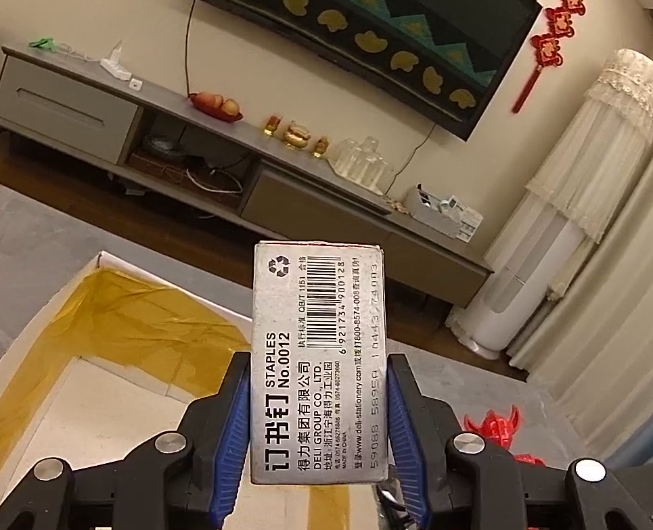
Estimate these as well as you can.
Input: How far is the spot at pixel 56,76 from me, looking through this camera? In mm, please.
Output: About 1122 millimetres.
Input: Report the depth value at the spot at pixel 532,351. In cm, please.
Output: About 199.3 centimetres.
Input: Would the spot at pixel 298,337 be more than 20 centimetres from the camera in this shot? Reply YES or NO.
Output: NO.
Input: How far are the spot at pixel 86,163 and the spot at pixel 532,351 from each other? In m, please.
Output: About 2.366 metres.
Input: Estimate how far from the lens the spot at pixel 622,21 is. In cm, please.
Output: About 165.6 centimetres.
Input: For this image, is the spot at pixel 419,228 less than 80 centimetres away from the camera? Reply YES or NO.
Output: NO.
